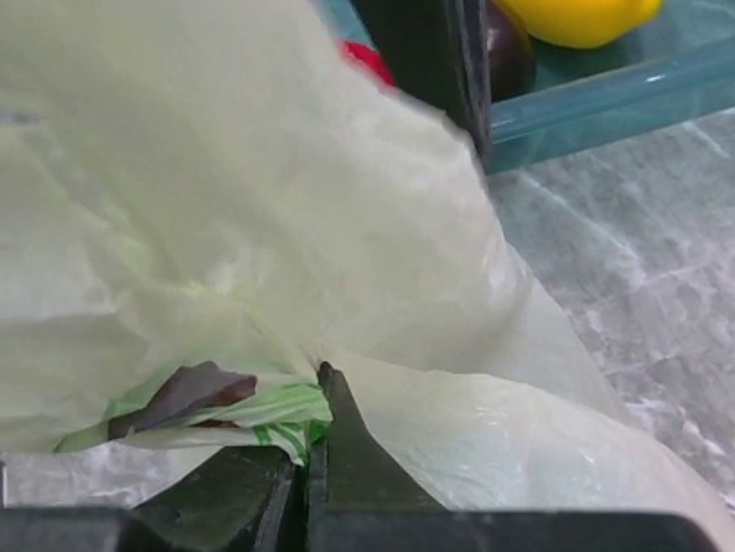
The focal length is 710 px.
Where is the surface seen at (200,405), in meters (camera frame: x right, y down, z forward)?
(-0.027, 0.021, 0.111)

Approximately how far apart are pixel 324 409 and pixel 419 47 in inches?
2.53

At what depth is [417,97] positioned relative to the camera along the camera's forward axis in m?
0.132

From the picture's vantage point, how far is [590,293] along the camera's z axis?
32.2cm

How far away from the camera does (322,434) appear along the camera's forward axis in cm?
10.6

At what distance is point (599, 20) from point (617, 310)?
131mm

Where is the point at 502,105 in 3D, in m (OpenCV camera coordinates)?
(0.050, -0.063, 0.266)

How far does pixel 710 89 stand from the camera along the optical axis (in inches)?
12.98

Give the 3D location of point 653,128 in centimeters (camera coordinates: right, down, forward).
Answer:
(13.7, -7.1, 34.7)

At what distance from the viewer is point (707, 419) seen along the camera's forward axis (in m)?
0.294

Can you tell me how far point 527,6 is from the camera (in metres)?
0.335

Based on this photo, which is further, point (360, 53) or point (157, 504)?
point (360, 53)

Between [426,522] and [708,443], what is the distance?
297 mm

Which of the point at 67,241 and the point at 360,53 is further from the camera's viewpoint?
the point at 360,53

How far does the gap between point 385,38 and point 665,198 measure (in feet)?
0.795

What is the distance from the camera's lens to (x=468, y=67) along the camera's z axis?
11.8 centimetres

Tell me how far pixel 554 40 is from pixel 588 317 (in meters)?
0.134

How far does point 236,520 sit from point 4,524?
41mm

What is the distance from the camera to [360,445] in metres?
0.101

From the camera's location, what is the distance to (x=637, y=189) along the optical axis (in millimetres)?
338
